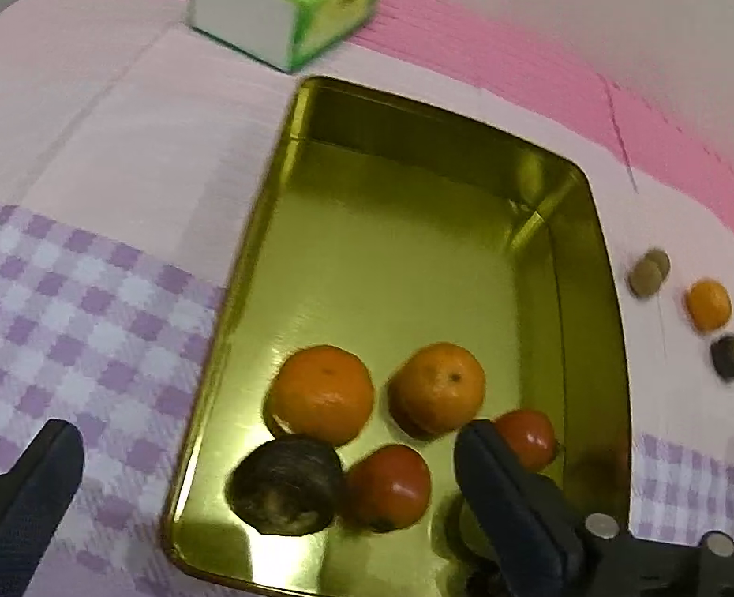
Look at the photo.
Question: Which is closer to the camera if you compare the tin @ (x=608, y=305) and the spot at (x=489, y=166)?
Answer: the tin @ (x=608, y=305)

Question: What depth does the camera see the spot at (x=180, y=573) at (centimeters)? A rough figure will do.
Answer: 15 cm

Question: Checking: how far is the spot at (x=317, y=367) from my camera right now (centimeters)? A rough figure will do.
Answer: 18 cm

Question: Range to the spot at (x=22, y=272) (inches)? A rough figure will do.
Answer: 7 in

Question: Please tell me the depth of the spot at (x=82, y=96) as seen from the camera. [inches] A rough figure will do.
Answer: 10 in

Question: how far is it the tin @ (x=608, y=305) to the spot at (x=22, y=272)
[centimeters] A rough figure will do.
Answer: 28 cm

